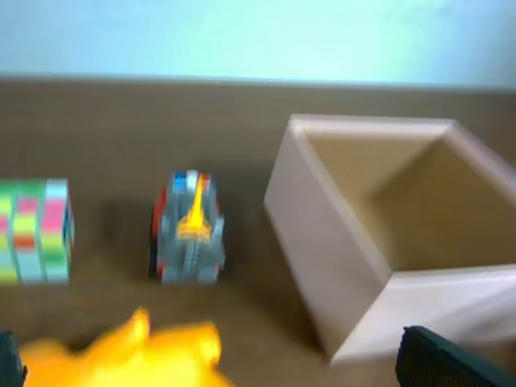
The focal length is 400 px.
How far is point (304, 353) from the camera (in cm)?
31.1
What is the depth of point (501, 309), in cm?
29.4
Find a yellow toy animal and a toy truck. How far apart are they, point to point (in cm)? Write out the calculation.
Yellow toy animal: at (143, 381), depth ~ 21.7 cm
Toy truck: at (186, 222), depth ~ 29.3 cm
Gap across the image ~ 8.7 cm
Depth gap = 29.3 - 21.7 = 7.6 cm
Distance = sqrt(gap across the image**2 + depth gap**2) = sqrt(8.7**2 + 7.6**2) = 11.6 cm
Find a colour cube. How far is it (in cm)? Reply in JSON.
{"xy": [29, 220], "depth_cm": 29.5}
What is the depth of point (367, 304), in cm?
25.8
